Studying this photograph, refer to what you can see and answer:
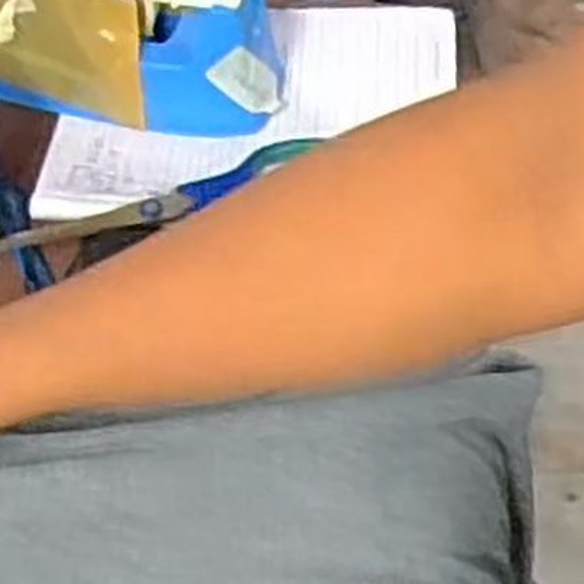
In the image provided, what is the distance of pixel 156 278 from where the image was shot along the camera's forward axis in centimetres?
37.7

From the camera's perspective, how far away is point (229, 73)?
54.4cm

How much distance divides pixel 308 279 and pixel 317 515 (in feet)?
0.36

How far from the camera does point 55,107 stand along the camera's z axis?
58.2 centimetres

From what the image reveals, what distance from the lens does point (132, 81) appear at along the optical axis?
1.822 ft

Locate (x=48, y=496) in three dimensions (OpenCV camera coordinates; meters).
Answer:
(-0.089, 0.074, 0.419)

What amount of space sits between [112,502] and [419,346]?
0.13 meters

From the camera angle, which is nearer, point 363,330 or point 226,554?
point 363,330

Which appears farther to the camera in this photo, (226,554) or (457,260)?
(226,554)

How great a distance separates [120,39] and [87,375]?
21.2cm

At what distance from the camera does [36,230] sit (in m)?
0.53

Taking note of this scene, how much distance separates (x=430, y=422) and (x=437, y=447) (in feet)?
0.03

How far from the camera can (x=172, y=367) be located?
38.5 cm

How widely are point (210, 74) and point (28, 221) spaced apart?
0.11 meters

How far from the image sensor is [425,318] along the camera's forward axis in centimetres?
35.9

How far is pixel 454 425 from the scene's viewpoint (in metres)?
0.46

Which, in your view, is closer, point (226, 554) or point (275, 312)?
point (275, 312)

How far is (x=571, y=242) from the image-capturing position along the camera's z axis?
0.33 metres

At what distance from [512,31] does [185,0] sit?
3.461ft

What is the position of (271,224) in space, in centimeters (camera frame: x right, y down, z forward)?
(-0.7, -2.1, 36.1)

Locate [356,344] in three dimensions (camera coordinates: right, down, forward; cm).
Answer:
(2.1, 1.7, 36.9)
